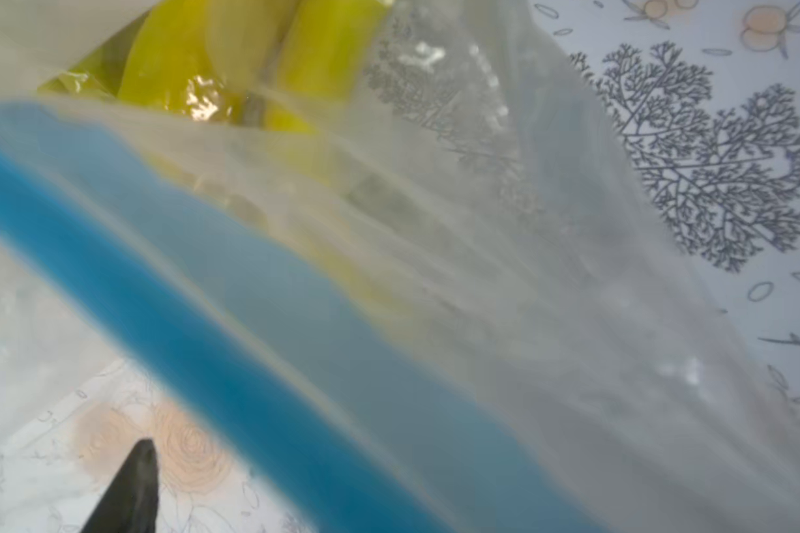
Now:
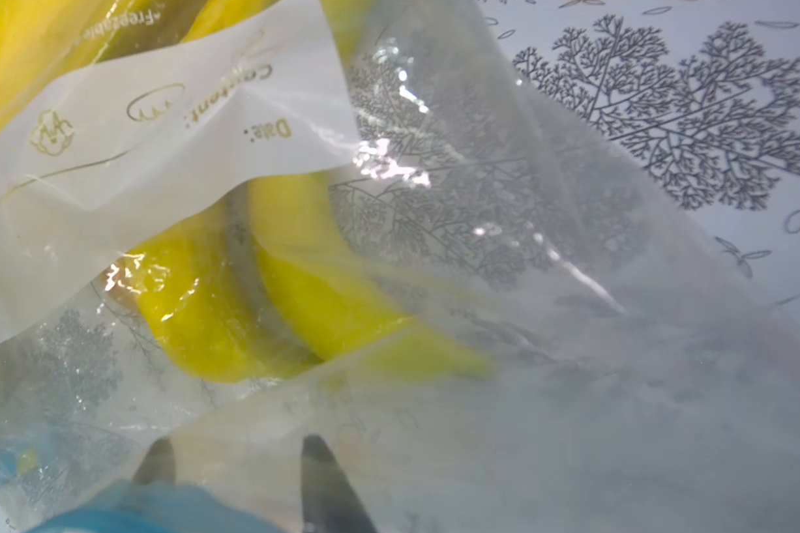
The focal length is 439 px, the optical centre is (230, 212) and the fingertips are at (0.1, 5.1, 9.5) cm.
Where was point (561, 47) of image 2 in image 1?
[611, 62]
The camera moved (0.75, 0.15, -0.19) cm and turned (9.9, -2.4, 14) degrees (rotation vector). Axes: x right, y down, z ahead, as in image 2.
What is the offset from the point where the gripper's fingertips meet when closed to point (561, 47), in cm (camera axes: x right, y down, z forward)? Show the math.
Same point in image 1: (611, 62)
Lens distortion: small, but non-square pixels can throw off triangulation
Depth ≈ 16.3 cm
Right of the camera ≈ 12.3 cm
Down from the camera ≈ -5.7 cm
From the fingertips = (right, down, depth) - fingertips = (12.3, -5.7, 16.3) - (0.1, 5.1, 9.5) = (12.2, -10.8, 6.8) cm
Between the fingers? no
